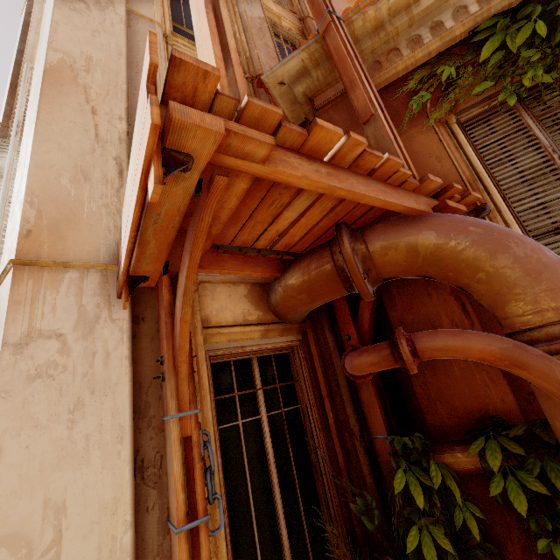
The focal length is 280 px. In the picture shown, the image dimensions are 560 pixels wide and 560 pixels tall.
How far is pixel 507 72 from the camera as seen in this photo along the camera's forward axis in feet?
9.63

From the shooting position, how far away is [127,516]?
5.33 feet

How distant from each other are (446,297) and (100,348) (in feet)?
9.19

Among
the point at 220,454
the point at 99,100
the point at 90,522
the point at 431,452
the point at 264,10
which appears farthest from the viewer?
the point at 264,10

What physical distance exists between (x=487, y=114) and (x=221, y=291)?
11.7 feet

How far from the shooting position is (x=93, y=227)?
2199 mm

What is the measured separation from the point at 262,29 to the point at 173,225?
6.23 m

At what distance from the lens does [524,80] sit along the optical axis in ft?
9.35

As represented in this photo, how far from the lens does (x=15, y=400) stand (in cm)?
159

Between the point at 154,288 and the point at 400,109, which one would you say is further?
the point at 400,109

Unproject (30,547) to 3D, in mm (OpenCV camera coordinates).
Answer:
(-1249, 1336, 1399)

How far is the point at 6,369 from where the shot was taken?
5.31 feet

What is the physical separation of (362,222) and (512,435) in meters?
1.84

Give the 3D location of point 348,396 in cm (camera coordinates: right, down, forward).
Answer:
(72, 123, 295)

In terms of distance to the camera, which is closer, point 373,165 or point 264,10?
point 373,165

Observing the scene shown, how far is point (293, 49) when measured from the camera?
23.1ft

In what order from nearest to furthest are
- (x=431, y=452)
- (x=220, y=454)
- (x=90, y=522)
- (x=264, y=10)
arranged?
(x=90, y=522)
(x=431, y=452)
(x=220, y=454)
(x=264, y=10)

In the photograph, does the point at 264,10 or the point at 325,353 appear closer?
the point at 325,353

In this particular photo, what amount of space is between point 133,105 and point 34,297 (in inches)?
94.0

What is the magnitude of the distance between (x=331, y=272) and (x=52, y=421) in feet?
6.81

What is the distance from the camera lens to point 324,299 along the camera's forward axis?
2.51m

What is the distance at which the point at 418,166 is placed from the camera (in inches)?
123

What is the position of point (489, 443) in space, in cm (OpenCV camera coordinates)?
(142, 111, 190)
